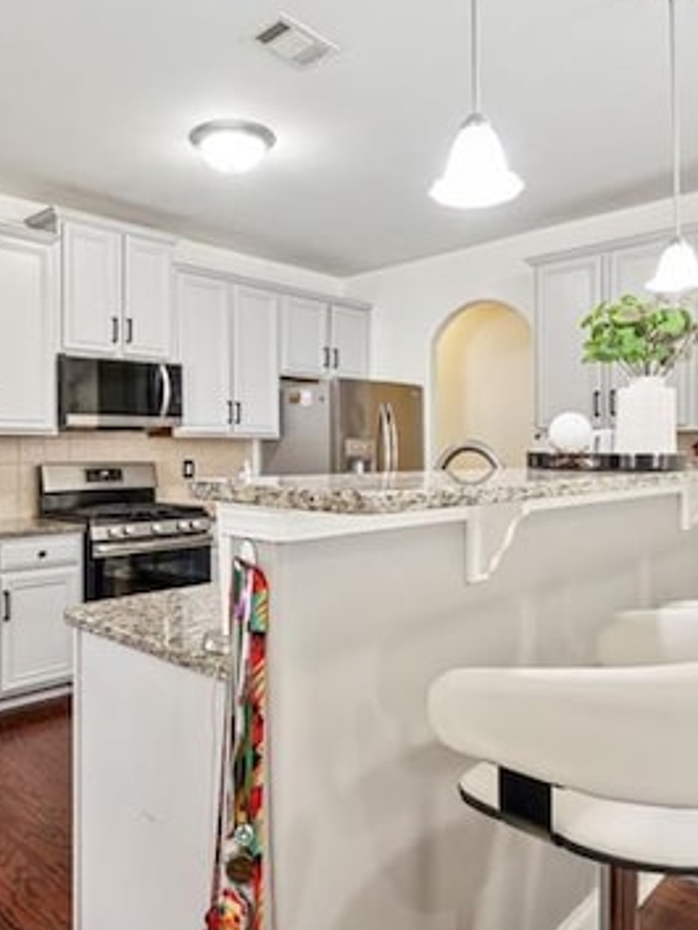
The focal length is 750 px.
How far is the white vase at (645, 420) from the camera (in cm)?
206.4
